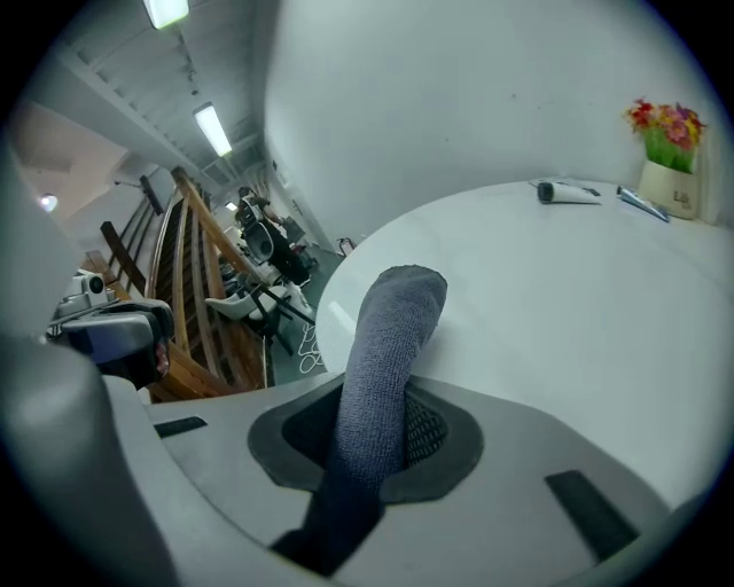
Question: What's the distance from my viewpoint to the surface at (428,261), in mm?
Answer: 240

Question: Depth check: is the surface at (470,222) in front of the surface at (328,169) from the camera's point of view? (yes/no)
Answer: Yes

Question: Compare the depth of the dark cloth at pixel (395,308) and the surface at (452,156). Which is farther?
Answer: surface at (452,156)

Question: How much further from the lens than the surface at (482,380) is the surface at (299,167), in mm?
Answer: 1504

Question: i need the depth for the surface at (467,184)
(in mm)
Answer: 485

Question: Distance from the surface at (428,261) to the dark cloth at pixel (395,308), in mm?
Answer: 170

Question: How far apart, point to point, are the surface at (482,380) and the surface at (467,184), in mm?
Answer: 626

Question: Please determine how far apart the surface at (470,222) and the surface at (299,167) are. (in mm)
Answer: 2062

